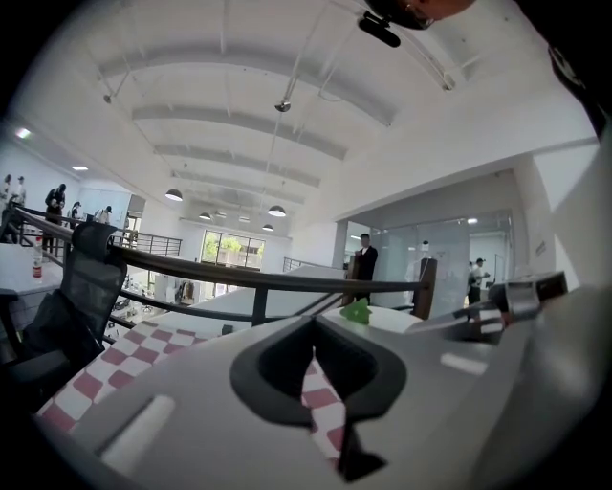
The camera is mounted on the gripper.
Pick the nearer of the point at (267, 317) and the hall @ (363, 261). -> The point at (267, 317).
Guess how far the point at (240, 266) is from the lens. -> 5.20 metres.
How far would I have to move to get from the hall @ (363, 261) to the point at (341, 267) in a straight line? -> 1.18 metres.
Depth of the point at (270, 233) from the viewer? -> 5.75 metres.
In the actual world, the point at (182, 239) is how far from the point at (270, 233)? -> 3.66 metres.
